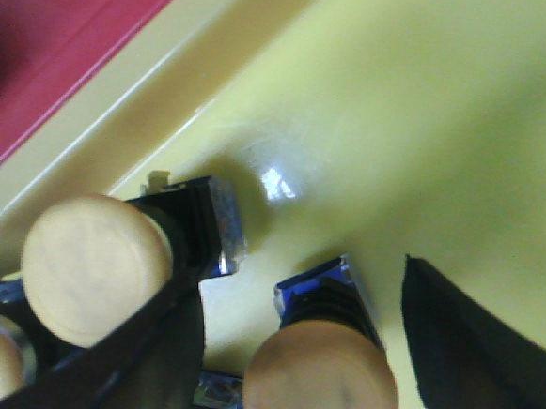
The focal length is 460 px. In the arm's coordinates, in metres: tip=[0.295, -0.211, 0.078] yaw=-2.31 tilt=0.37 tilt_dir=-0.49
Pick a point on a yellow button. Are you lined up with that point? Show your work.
Yellow button: at (319, 354)
Where the gripper would land: (324, 254)
Error right in the image ~ 0.003 m
Error up in the image ~ -0.011 m
Image right, in the arm's axes = (cos(yaw), sin(yaw)) = (cos(-2.31), sin(-2.31)) = (-0.674, -0.739)
Image up, in the arm's axes = (-sin(yaw), cos(yaw)) = (0.739, -0.674)
Move = error right * image right + error up * image up = 0.003 * (-0.674, -0.739) + (-0.011) * (0.739, -0.674) = (-0.010, 0.005) m
Goal = tip + move = (0.295, -0.211) + (-0.010, 0.005) = (0.285, -0.206) m
Length of the move = sqrt((-0.010)**2 + 0.005**2) = 0.011 m
Lined up (within 0.02 m)? 0.011 < 0.02, so yes
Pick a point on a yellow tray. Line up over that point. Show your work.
Yellow tray: at (423, 99)
Where the gripper would land: (324, 254)
Error right in the image ~ 0.039 m
Error up in the image ~ 0.058 m
Image right, in the arm's axes = (cos(yaw), sin(yaw)) = (cos(-2.31), sin(-2.31)) = (-0.674, -0.739)
Image up, in the arm's axes = (-sin(yaw), cos(yaw)) = (0.739, -0.674)
Move = error right * image right + error up * image up = 0.039 * (-0.674, -0.739) + 0.058 * (0.739, -0.674) = (0.017, -0.068) m
Goal = tip + move = (0.295, -0.211) + (0.017, -0.068) = (0.312, -0.279) m
Length of the move = sqrt(0.017**2 + (-0.068)**2) = 0.070 m
Lined up to begin with (within 0.02 m)? 0.070 >= 0.02, so no
